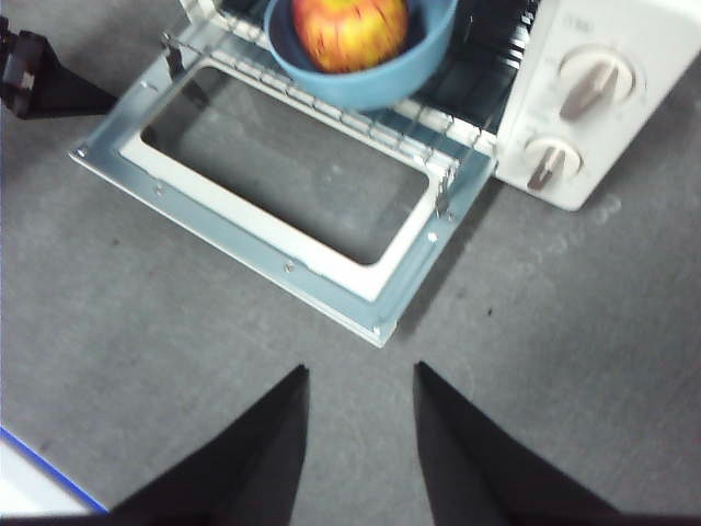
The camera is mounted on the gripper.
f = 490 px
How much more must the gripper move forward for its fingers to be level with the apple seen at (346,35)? 21.6 cm
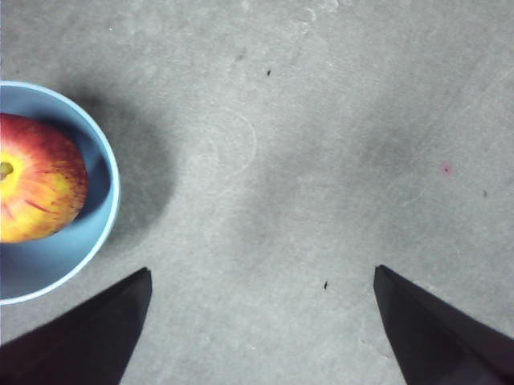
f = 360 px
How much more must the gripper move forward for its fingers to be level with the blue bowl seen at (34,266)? 8.4 cm
